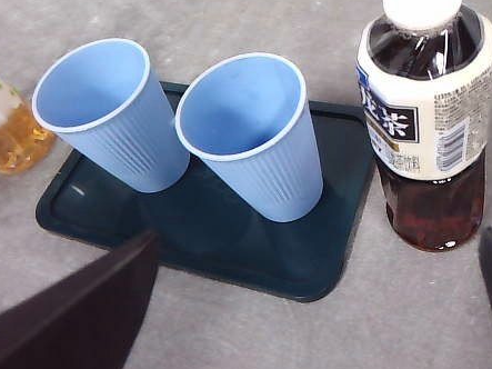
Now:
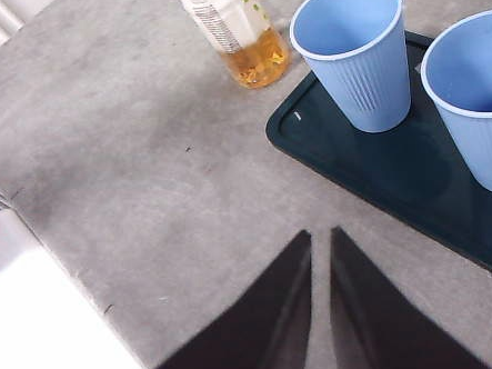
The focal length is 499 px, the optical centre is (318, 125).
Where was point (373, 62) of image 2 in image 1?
[132, 124]
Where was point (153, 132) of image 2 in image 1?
out of view
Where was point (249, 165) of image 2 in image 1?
[22, 260]
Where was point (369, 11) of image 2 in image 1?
[122, 72]
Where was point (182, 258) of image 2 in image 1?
out of view
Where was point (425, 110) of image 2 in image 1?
hidden
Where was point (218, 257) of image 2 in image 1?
out of view
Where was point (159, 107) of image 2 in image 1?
out of view
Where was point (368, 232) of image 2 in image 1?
[166, 297]
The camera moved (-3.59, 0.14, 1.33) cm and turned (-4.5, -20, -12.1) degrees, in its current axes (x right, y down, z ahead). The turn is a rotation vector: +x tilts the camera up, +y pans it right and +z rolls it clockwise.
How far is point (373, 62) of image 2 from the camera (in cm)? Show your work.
In image 1: (132, 124)
Lens distortion: small
Without the rotation = (132, 124) rotated by (4.5, 20, 12.1) degrees = (321, 67)
Disparity in x = 321 - 373 = -52 px
Pixels from centre = 321 - 318 = 3 px
Depth = (focal length · move right - pixels from centre · move ahead) / disparity = (499 · (-3.59) - 3 · 1.33) / (-52) = (-1791.41 - 3.99) / (-52) = -1795.4 / (-52) = 34.5 cm
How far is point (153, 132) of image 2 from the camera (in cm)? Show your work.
In image 1: out of view, so can't triangulate
Estimated depth ≈ 53.1 cm
